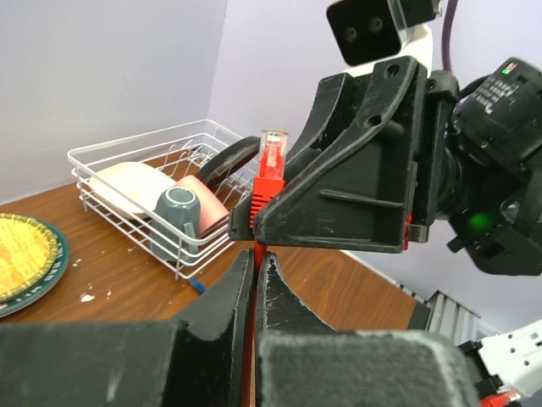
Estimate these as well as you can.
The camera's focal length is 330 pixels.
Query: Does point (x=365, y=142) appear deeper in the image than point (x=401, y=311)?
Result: nope
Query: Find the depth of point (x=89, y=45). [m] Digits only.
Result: 0.575
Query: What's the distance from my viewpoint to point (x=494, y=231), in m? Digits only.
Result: 0.237
